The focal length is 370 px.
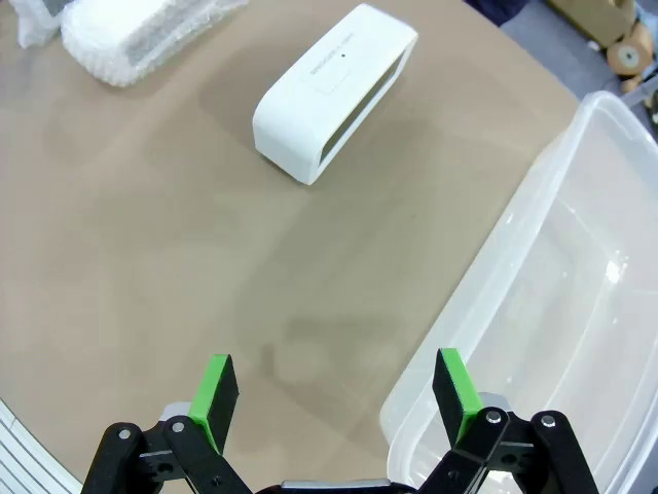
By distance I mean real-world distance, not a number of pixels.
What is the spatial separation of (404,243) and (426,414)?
145 mm

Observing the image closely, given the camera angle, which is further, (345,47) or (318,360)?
(318,360)

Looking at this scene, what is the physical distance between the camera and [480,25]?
0.331 metres

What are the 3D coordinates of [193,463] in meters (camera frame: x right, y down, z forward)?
(-0.033, 0.051, 0.077)

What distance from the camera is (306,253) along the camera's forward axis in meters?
0.268

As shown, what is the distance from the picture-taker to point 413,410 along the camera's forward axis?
0.552 feet

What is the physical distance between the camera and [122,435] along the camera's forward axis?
8.3 cm

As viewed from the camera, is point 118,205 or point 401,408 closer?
point 401,408

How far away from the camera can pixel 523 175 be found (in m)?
0.309

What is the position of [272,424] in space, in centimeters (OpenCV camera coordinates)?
(-4.0, 12.1, 24.8)

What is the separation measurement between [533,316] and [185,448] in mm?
297

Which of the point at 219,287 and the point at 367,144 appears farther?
the point at 367,144

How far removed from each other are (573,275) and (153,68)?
0.420 m

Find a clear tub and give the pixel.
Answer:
(555, 289)

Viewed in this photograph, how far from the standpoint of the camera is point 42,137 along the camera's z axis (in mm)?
247

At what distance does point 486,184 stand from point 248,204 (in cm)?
19.9

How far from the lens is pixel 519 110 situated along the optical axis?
1.050ft

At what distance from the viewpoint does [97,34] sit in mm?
188
